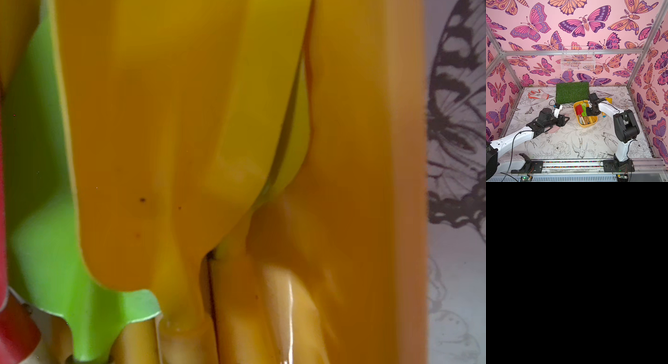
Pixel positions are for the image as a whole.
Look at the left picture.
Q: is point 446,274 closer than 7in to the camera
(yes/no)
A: Yes.
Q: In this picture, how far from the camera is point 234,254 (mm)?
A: 115mm.
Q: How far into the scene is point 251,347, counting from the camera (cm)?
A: 10.6cm.
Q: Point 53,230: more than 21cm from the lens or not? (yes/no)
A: No.
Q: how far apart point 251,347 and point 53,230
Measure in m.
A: 0.077m.
